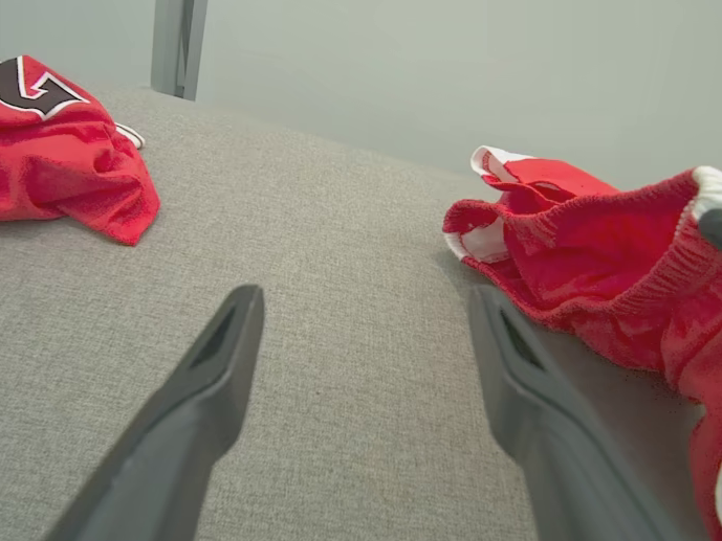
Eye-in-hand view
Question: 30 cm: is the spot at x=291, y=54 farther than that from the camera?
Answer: yes

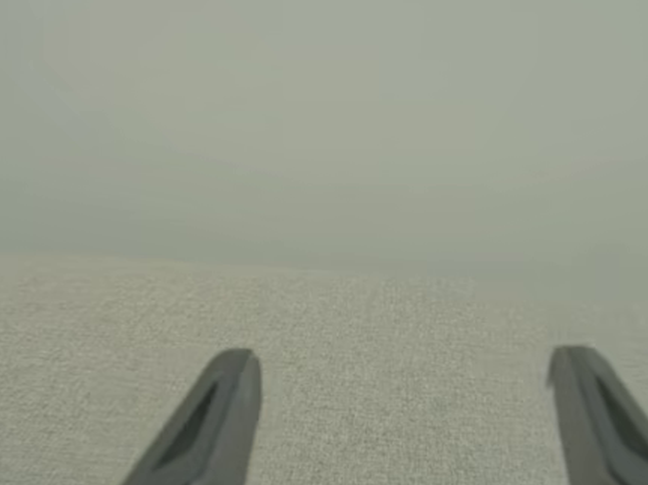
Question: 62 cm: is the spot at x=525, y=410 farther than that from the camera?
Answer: no

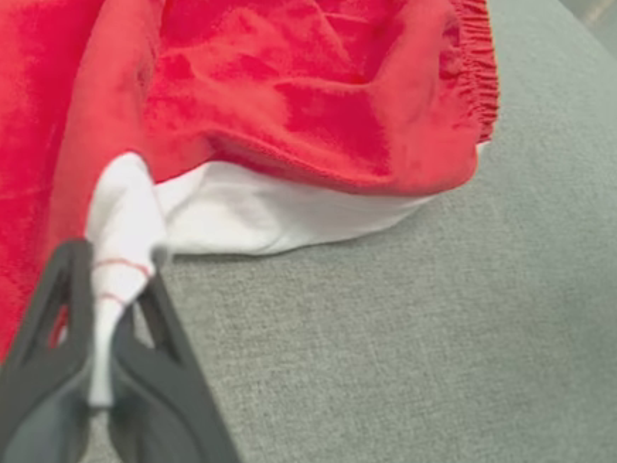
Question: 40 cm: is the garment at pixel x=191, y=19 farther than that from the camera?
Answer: no

